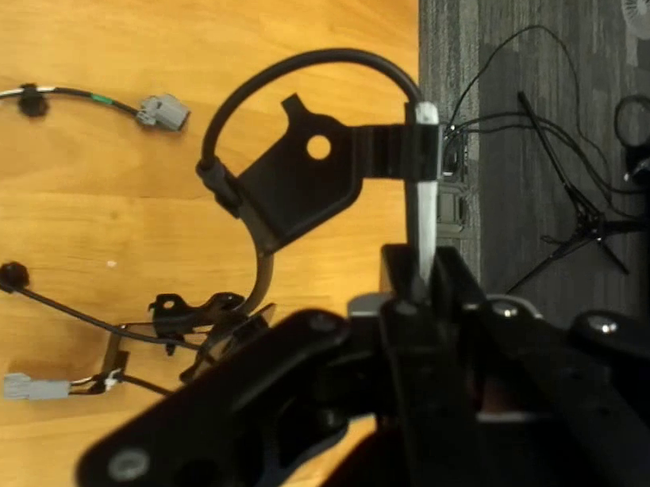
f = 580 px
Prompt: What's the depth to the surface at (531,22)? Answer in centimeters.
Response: 187.7 centimeters

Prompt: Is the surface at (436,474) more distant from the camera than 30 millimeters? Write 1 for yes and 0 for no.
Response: 1

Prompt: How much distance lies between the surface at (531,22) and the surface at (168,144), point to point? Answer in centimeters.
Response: 175.7 centimeters

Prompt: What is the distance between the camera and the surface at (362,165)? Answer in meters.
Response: 0.165 meters

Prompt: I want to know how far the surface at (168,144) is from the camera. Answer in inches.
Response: 17.4 inches

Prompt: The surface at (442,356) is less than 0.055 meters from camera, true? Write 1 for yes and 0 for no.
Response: 0

